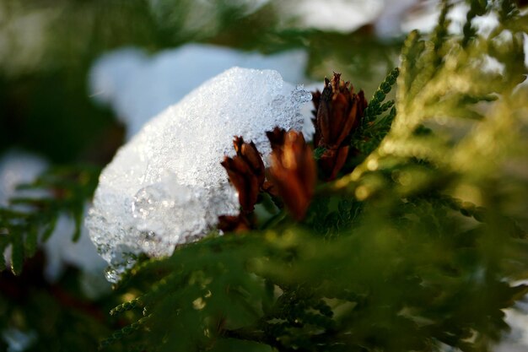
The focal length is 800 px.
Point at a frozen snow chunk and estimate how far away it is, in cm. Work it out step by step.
Pixel: (185, 165)
Endpoints: (99, 251), (278, 74)
Apparent size = √((278 − 99)² + (251 − 74)²) = 252 px
Physical size ≈ 3.6 cm
Distance = focal length × physical size ÷ apparent size = 800 × 3.6 ÷ 252 = 11.4 cm
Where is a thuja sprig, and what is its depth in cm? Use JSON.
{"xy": [379, 99], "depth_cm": 10.5}
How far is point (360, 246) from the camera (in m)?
0.094
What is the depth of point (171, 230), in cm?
11.2
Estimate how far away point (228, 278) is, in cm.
9.9
